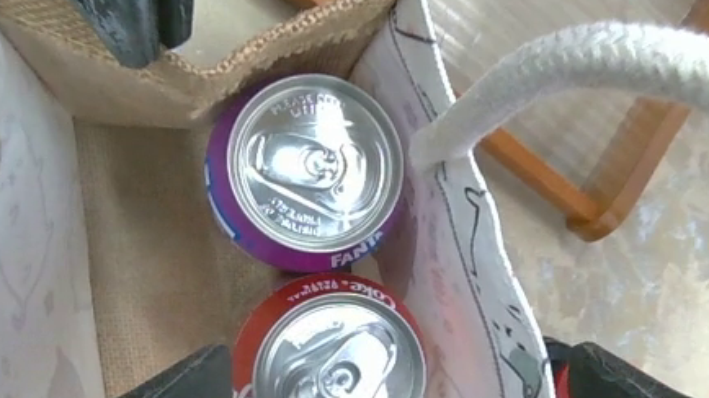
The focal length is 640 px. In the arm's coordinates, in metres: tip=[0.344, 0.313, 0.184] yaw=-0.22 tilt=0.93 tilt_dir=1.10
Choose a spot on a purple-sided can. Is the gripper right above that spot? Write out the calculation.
Purple-sided can: pixel (304, 160)
Where the gripper would land: (350, 338)
Gap right in the image: about -0.014 m
Gap up in the image: about 0.054 m
Image right, in the arm's axes = (cos(yaw), sin(yaw)) = (cos(-0.22), sin(-0.22)) = (0.976, -0.218)
Image up, in the arm's axes = (-sin(yaw), cos(yaw)) = (0.218, 0.976)
Move = gap right * image right + gap up * image up = -0.014 * (0.976, -0.218) + 0.054 * (0.218, 0.976) = (-0.002, 0.056) m
Target = tip + move = (0.344, 0.313) + (-0.002, 0.056) = (0.342, 0.369) m
Length of the move = sqrt((-0.002)^2 + 0.056^2) = 0.056 m
Lined up (within 0.02 m)? 0.056 >= 0.02, so no
